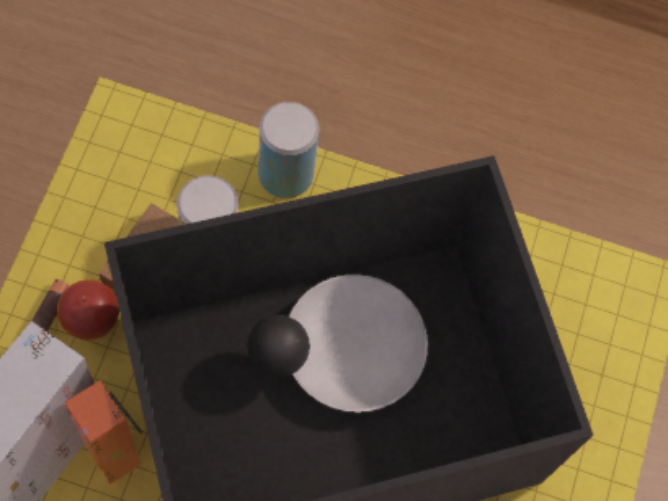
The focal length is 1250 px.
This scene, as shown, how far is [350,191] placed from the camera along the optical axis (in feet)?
4.072

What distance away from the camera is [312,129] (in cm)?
137.5

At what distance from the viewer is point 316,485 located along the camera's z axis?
1.345m

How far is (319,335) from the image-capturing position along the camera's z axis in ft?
4.613

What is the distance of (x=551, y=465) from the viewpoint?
1265mm

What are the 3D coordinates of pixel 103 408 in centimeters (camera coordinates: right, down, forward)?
(-21.6, 14.9, 116.9)

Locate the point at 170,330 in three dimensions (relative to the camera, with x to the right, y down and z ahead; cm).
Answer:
(-18.4, 9.0, 140.1)

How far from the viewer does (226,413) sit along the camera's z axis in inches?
53.88

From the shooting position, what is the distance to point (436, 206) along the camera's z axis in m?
1.330

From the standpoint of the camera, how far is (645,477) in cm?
217.8

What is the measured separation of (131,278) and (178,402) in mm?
168

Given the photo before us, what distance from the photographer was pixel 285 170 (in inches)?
55.19

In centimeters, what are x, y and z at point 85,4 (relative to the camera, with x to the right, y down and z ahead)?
(-48.9, -48.5, 246.5)
